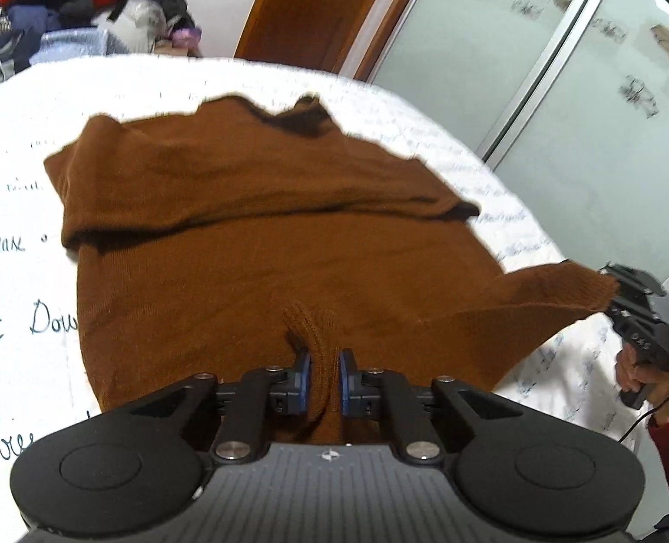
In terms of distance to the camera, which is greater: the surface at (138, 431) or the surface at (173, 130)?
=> Given the surface at (138, 431) and the surface at (173, 130), the farther one from the lens is the surface at (173, 130).
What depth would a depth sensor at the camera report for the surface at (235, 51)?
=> From the viewpoint of this photo, the surface at (235, 51) is 1.887 m away.
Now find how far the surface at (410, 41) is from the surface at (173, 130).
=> In the real scene, the surface at (173, 130) and the surface at (410, 41) are separated by 1.400 m, point to point.
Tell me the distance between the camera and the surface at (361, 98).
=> The surface at (361, 98) is at a depth of 0.582 m.
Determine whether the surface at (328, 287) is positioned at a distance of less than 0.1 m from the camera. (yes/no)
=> no
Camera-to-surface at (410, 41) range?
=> The surface at (410, 41) lies at roughly 1.176 m from the camera.
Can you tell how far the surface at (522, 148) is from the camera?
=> The surface at (522, 148) is at a depth of 0.875 m.
